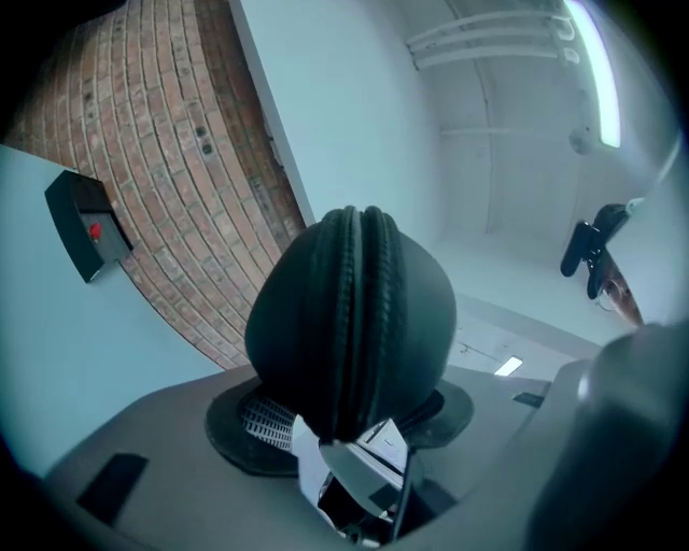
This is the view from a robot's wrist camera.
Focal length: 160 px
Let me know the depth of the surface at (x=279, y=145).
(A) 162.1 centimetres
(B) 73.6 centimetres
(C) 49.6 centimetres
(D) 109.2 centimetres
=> C
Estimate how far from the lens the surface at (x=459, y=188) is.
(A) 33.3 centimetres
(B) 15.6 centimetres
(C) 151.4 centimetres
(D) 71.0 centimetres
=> C
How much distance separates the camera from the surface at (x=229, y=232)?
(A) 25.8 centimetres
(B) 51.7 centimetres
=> B
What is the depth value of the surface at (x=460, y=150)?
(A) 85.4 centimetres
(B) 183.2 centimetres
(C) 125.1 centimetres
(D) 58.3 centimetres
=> C
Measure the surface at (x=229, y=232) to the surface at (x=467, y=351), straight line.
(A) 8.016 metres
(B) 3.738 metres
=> B
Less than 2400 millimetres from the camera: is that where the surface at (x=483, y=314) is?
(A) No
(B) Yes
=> B
